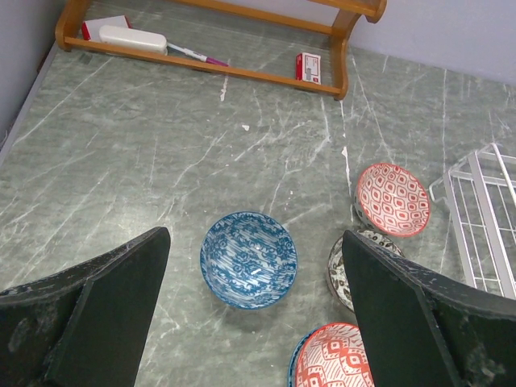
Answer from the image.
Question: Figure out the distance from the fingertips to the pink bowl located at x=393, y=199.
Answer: 0.393 m away.

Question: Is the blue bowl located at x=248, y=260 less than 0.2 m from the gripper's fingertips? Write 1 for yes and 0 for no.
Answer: 0

